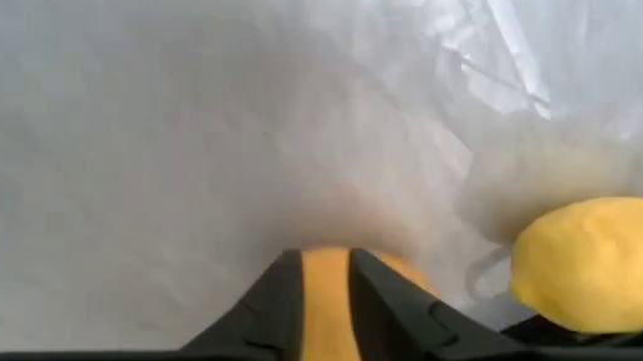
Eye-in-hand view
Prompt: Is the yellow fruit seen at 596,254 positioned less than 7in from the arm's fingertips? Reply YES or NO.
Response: YES

